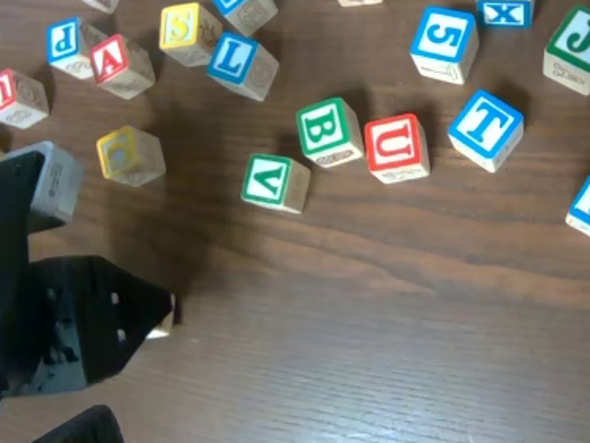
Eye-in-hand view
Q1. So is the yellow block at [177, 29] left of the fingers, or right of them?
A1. left

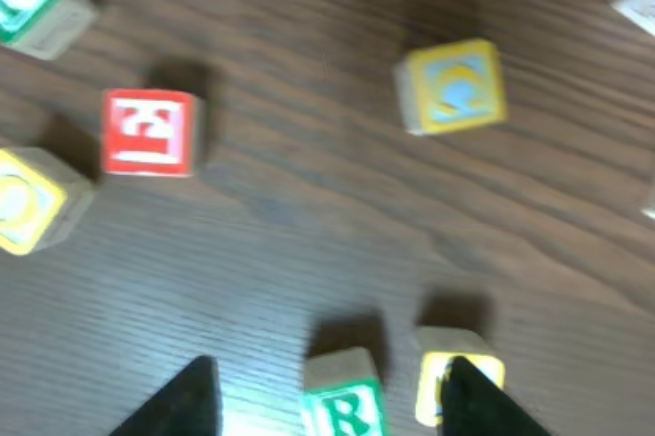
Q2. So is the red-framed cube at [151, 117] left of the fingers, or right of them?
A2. left

